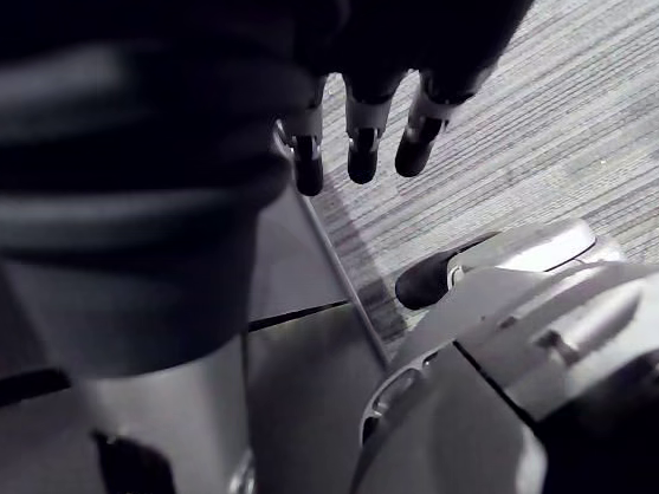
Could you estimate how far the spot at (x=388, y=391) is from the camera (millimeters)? From the lens, the spot at (x=388, y=391) is about 161 millimeters away.
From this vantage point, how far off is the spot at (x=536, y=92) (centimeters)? From the lens, the spot at (x=536, y=92) is about 56.7 centimeters away.
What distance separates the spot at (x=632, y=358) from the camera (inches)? From the lens, the spot at (x=632, y=358) is about 4.1 inches away.
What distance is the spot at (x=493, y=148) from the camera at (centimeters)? From the viewpoint of this photo, the spot at (x=493, y=148) is 58.1 centimeters away.
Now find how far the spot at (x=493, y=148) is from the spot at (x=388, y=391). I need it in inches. The vector from the spot at (x=388, y=391) to the spot at (x=493, y=148) has a length of 20.8 inches.
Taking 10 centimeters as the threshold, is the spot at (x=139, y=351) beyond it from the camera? no
